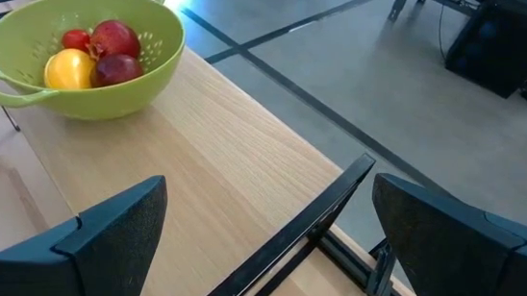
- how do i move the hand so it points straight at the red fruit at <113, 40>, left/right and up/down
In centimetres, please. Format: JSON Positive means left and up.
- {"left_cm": 13.4, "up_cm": 4.0}
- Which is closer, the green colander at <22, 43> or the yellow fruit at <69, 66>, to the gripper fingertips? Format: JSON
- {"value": "yellow fruit"}
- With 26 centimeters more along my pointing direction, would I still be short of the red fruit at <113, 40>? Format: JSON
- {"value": false}
